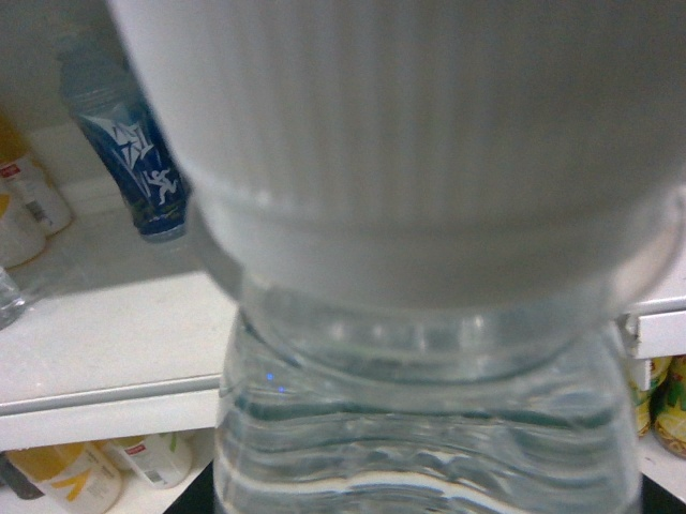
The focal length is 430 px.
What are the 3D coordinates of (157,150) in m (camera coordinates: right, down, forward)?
(-0.195, -0.118, 0.428)

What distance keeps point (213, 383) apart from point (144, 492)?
394 millimetres

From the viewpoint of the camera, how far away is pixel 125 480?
575 millimetres

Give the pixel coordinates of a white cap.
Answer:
(407,129)

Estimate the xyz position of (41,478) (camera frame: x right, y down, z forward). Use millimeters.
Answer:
(-356, 243, 489)

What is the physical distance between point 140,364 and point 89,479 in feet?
1.01

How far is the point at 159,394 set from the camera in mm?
308

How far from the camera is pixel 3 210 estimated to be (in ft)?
1.51

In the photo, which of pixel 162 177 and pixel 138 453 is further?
pixel 138 453

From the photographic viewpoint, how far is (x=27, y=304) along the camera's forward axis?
0.43 meters

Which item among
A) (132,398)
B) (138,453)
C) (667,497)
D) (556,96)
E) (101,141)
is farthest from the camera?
(138,453)

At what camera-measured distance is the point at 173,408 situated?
0.30 metres

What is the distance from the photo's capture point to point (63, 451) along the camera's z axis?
490 mm

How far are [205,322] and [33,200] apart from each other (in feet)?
1.06

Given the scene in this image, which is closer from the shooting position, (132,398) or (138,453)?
(132,398)

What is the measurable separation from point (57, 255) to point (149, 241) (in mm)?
126

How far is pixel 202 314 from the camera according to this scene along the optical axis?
36.2cm

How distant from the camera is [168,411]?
1.000 feet
